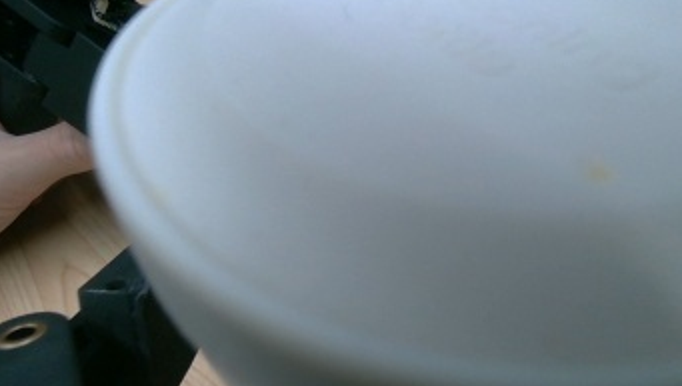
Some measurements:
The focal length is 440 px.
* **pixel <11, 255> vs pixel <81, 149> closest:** pixel <81, 149>
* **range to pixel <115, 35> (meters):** 0.146
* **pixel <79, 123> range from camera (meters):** 0.144
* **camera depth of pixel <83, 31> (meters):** 0.138
